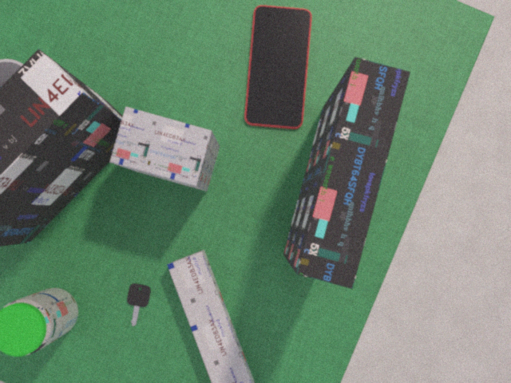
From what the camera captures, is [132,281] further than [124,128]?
Yes

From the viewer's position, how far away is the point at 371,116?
0.592m

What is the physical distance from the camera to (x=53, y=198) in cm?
78.5

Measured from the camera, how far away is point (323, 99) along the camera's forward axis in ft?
2.864

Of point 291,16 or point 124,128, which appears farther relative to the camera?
point 291,16

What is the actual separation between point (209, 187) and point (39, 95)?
1.043ft

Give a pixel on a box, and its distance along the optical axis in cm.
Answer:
(165, 148), 70.5 cm

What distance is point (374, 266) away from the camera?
0.866 metres

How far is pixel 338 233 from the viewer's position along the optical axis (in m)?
0.588

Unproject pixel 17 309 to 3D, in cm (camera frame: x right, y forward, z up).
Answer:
(-25.1, 72.4, -12.5)

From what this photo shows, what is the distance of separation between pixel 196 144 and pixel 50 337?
26.9cm

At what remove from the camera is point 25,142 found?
0.586 meters

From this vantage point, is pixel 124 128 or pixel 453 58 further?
pixel 453 58

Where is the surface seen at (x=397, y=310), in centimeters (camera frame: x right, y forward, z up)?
(32.0, 155.1, -26.9)

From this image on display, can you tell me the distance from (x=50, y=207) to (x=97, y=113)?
19.0 centimetres

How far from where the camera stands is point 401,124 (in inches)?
34.33

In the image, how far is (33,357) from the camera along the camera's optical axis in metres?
0.862

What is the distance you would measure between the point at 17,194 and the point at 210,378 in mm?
324
